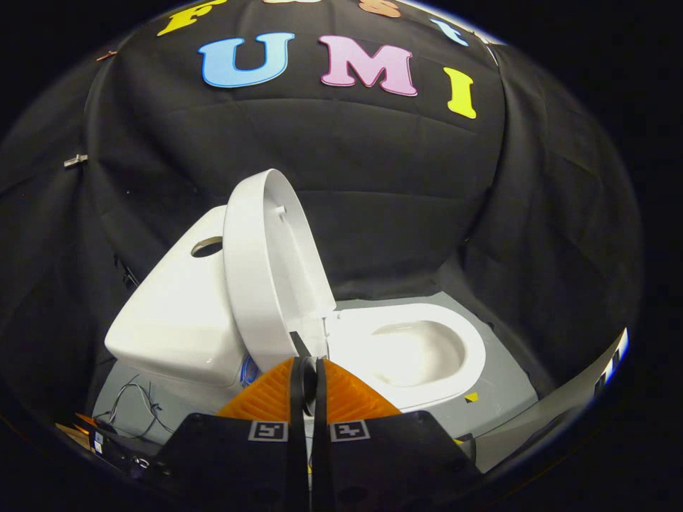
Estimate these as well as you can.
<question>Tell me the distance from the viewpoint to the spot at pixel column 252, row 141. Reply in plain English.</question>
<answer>64.7 cm.</answer>
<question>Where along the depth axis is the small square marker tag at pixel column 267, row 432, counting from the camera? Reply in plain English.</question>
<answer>Maybe 5.6 cm.</answer>
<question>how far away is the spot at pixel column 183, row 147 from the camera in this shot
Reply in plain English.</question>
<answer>I'd estimate 58.8 cm.</answer>
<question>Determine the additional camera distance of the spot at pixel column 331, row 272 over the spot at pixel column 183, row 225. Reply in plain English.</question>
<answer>Estimated 28.4 cm.</answer>
